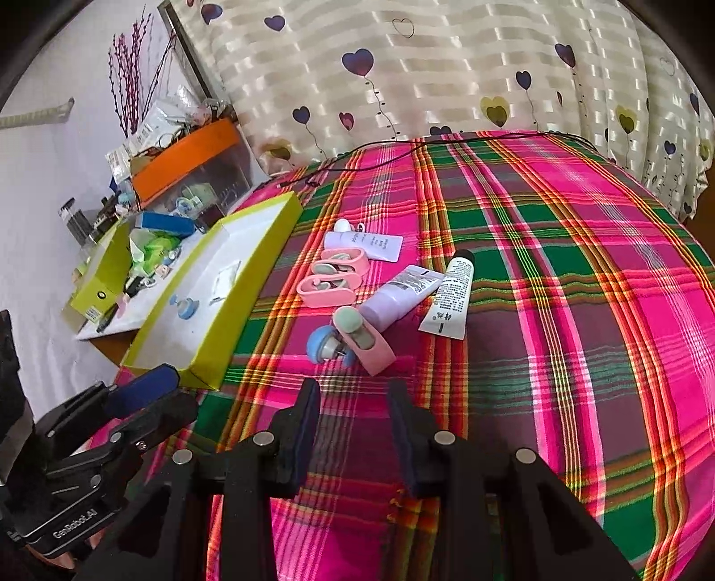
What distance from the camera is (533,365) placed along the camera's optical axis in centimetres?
12.9

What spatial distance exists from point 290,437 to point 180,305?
0.905 ft

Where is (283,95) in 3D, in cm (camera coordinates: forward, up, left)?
(44.8, 48.2, 15.8)

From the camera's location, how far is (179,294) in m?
0.313

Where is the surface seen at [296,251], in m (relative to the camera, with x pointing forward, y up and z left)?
(0.297, 0.070, 0.066)

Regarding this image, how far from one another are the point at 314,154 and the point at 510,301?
593 mm

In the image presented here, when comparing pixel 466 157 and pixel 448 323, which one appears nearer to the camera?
pixel 448 323

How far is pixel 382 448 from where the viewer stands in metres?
0.130

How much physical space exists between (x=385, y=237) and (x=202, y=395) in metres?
0.215

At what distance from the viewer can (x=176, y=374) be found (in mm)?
147

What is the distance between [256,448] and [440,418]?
0.311 feet

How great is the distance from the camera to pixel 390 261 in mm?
228

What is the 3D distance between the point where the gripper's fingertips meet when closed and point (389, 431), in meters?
0.031

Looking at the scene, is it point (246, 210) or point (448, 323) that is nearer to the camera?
point (448, 323)

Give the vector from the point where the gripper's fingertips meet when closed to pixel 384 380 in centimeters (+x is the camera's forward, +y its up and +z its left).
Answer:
(2.8, -0.2, -1.6)

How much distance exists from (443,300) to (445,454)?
11.5 cm

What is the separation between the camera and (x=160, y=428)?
98mm

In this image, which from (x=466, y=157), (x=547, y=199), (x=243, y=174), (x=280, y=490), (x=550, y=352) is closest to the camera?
(x=280, y=490)

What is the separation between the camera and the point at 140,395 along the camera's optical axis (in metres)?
0.126

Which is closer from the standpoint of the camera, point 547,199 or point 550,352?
point 550,352

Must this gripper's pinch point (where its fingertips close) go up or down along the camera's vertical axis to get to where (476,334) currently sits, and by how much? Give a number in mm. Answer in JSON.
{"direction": "up", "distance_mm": 24}

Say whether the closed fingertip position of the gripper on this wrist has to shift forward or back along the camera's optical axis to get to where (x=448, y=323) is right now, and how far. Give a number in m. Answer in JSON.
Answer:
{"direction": "forward", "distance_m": 0.033}

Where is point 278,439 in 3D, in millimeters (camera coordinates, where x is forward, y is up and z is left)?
(80, -41, 25)

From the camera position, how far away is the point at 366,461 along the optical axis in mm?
128

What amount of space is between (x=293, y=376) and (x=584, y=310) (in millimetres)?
204

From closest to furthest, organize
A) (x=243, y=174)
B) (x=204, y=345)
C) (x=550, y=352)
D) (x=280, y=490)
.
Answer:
(x=280, y=490)
(x=550, y=352)
(x=204, y=345)
(x=243, y=174)

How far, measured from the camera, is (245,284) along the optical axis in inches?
9.41
